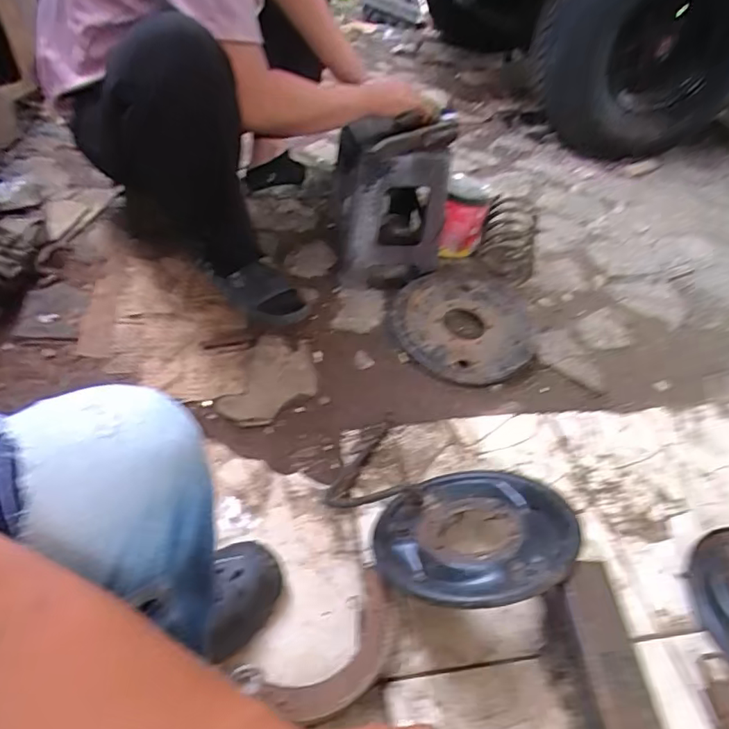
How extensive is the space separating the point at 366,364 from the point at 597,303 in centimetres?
60.6

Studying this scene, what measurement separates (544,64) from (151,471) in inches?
71.30

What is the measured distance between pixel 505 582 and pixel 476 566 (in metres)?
0.050

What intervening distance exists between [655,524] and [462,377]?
405mm

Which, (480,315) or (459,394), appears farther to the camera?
(480,315)

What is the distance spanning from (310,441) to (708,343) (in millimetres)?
953

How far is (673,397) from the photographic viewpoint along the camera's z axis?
1066mm

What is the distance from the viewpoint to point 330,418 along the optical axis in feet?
3.108

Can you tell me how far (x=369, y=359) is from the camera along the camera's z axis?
42.08 inches

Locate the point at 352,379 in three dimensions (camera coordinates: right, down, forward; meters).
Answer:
(-0.024, 0.029, 1.033)

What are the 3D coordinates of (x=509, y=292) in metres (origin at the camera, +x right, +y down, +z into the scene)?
(0.335, -0.165, 1.225)

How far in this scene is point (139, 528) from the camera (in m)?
0.314

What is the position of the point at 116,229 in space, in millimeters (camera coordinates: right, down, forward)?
(-544, -296, 1166)

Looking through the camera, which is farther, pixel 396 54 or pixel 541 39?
pixel 396 54

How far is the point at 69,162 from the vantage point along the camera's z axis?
1.335m

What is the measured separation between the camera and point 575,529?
2.177ft

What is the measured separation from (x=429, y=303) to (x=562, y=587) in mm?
666

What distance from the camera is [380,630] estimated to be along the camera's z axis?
0.698m

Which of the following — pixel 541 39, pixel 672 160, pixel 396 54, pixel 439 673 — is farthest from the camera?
pixel 396 54

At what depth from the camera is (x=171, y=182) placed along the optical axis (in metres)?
0.835

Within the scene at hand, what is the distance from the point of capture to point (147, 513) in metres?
0.316

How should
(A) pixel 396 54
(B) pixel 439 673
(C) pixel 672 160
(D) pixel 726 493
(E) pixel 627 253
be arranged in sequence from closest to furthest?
1. (B) pixel 439 673
2. (D) pixel 726 493
3. (E) pixel 627 253
4. (C) pixel 672 160
5. (A) pixel 396 54

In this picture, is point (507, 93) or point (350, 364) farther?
point (507, 93)
